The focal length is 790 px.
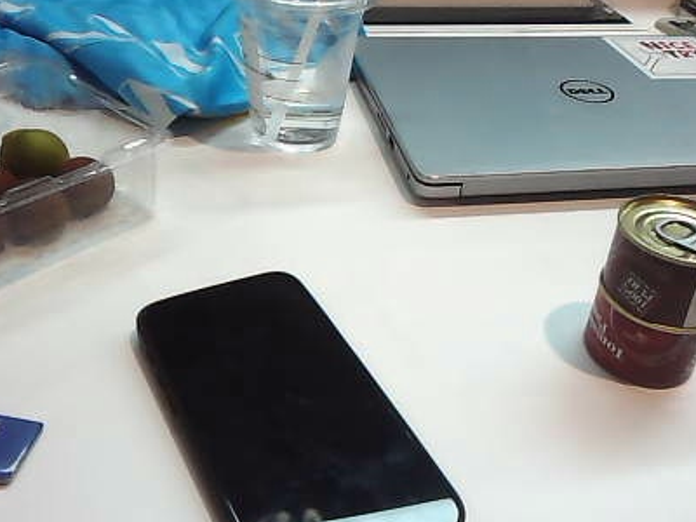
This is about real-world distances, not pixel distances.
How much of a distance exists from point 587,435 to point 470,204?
0.596 ft

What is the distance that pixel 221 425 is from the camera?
1.033ft

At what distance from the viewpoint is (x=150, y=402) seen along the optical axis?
336 mm

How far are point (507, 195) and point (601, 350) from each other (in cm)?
14.8

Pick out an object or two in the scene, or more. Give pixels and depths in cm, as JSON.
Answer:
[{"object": "closed silver laptop", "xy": [608, 108], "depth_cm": 55.8}]

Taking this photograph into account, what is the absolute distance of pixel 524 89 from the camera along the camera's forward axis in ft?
1.89

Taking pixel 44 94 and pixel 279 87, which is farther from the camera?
pixel 44 94

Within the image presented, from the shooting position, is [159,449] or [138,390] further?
[138,390]

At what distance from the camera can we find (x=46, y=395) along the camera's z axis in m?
0.34

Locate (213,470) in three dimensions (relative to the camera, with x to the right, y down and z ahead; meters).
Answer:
(-0.050, 0.078, 0.298)

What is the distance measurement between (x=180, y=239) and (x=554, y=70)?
1.108 feet

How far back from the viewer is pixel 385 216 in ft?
1.52

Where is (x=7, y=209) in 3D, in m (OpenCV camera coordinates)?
(-0.150, -0.023, 0.354)

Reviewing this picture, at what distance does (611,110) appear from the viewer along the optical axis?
555 millimetres

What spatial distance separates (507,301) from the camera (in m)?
0.41

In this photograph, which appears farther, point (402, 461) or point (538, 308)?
point (538, 308)

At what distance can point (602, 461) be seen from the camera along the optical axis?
0.33 meters

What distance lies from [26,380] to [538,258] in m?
0.27
